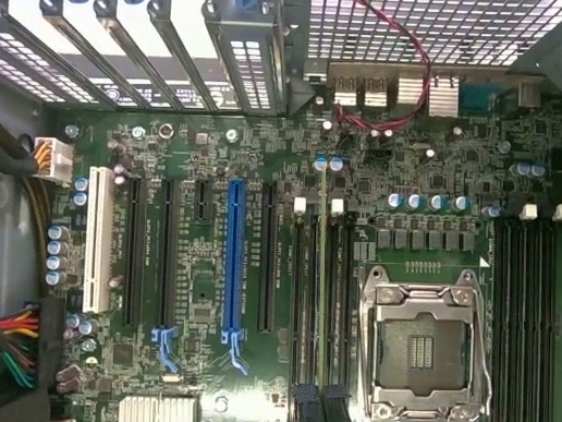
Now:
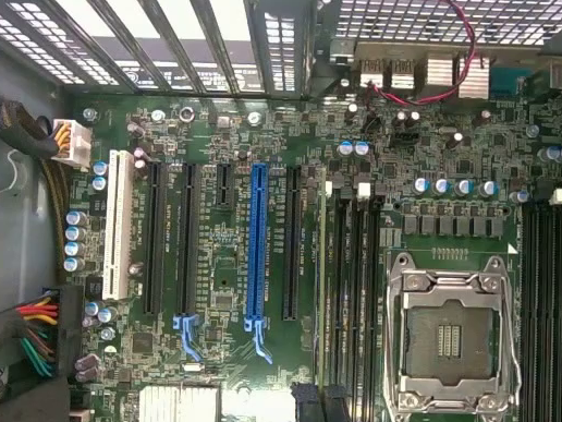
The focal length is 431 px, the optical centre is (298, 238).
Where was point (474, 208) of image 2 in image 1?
[447, 223]
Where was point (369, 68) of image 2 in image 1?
[343, 86]
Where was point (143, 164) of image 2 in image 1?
[122, 180]
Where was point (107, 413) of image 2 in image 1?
out of view
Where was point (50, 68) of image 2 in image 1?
[30, 88]
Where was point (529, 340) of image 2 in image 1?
[500, 351]
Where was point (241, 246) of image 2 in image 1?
[219, 260]
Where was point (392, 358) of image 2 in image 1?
[366, 369]
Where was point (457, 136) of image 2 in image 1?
[429, 153]
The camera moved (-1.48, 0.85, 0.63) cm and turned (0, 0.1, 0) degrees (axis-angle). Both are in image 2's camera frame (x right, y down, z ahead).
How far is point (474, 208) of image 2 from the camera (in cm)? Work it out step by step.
Same point in image 1: (447, 223)
Lens distortion: small
Corrected for the turn = (447, 223) rotated by (0, -0.1, 0) degrees = (446, 223)
Shift in x = 446 - 474 = -28 px
Pixels from centre = 446 - 298 = 148 px
Depth = (focal length · move right - pixels from centre · move ahead) / shift = (431 · (-1.48) - 148 · 0.63) / (-28) = (-637.88 - 93.24) / (-28) = -731.12 / (-28) = 26.1 cm
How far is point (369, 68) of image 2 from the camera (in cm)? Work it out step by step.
Same point in image 1: (343, 86)
Lens distortion: small
Corrected for the turn = (343, 86) rotated by (0, -0.1, 0) degrees = (342, 86)
Shift in x = 342 - 369 = -27 px
Pixels from centre = 342 - 298 = 44 px
Depth = (focal length · move right - pixels from centre · move ahead) / shift = (431 · (-1.48) - 44 · 0.63) / (-27) = (-637.88 - 27.72) / (-27) = -665.6 / (-27) = 24.7 cm
